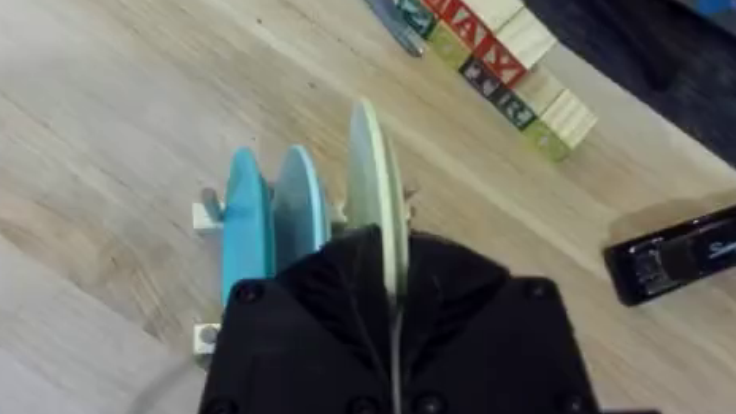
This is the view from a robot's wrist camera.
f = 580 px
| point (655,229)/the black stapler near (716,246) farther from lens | Point (655,229) |
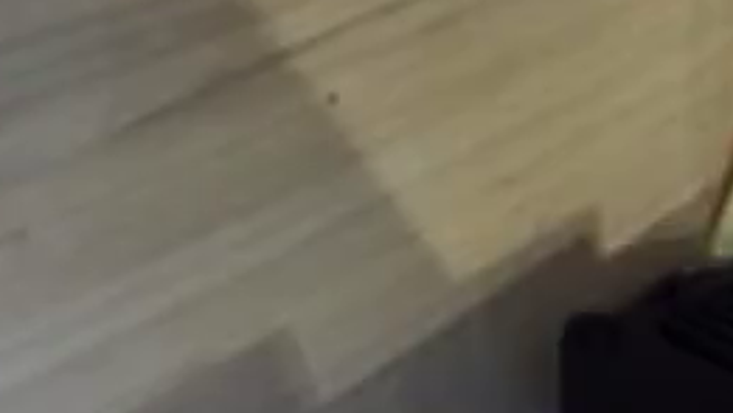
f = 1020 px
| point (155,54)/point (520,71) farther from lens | Point (520,71) |
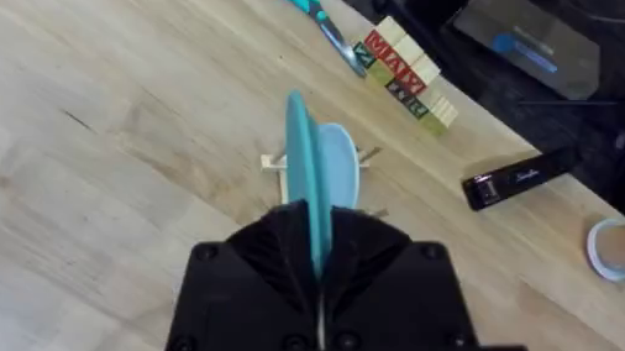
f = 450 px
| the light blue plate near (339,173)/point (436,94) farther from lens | Point (436,94) |
